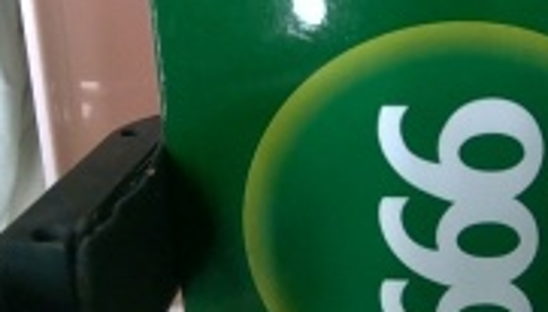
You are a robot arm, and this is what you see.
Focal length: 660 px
- pixel (104,304) depth value (inches): 2.8
- pixel (322,4) camera distance (inches): 2.8
- pixel (34,22) camera distance (inches): 5.7
- dist pixel (322,4) to pixel (398,34) (inches): 0.3
- depth at pixel (398,34) (inches): 2.7
